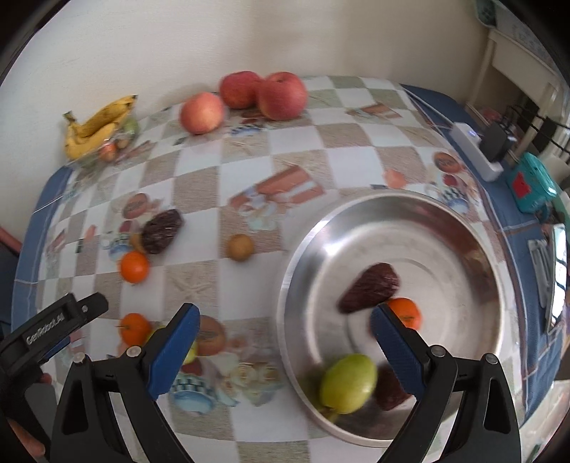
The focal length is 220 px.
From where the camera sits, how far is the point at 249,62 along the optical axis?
31.1cm

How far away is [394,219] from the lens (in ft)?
0.651

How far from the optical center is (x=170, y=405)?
0.148 m

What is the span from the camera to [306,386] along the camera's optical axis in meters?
0.136

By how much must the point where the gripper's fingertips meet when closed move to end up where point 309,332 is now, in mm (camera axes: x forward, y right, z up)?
(42, 20, -37)

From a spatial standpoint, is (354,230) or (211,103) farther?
(211,103)

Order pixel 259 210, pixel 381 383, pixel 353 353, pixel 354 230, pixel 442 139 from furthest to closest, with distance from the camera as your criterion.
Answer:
pixel 442 139 > pixel 259 210 > pixel 354 230 > pixel 353 353 > pixel 381 383

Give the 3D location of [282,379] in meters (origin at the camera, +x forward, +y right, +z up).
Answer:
(0.159, -0.001, -0.113)

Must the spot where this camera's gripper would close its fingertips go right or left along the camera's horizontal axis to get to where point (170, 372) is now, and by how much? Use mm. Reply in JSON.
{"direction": "left", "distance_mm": 47}

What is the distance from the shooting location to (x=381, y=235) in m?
0.201

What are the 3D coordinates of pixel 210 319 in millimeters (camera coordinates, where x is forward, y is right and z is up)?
(185, -67, -68)

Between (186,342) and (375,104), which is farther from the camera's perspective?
(375,104)

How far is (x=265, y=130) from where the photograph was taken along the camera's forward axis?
0.907 feet

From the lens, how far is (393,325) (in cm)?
8.4

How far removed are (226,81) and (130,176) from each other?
0.217 metres

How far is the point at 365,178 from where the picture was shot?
0.745 ft

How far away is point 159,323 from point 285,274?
14.2cm

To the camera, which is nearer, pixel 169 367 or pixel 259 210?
pixel 169 367

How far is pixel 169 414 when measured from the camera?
143mm

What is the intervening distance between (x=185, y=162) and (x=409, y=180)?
11.46 inches

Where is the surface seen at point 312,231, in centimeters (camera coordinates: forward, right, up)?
(17.7, 2.4, 1.1)

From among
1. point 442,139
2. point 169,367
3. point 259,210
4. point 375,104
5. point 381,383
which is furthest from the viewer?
point 375,104

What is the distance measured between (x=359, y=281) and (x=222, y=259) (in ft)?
0.425

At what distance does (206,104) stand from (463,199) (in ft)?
1.230

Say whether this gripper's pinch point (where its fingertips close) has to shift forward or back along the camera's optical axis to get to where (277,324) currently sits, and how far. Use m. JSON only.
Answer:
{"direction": "forward", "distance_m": 0.020}

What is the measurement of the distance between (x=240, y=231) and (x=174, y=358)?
15.6 centimetres

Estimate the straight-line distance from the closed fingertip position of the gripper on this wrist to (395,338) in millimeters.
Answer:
69
